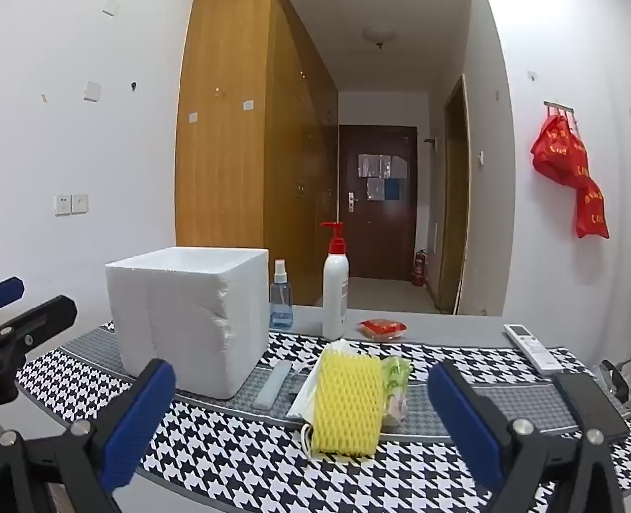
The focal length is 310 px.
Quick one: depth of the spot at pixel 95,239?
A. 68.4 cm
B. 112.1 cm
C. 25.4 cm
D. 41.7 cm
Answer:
B.
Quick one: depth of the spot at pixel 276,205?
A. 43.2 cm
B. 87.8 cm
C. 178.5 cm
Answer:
C.
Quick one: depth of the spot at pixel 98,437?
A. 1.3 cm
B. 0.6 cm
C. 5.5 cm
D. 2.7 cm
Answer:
C.
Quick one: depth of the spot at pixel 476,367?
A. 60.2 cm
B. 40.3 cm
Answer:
B.
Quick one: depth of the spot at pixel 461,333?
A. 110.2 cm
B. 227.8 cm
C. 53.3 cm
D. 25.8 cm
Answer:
C.
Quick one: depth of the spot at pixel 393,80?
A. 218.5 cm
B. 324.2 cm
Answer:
B.
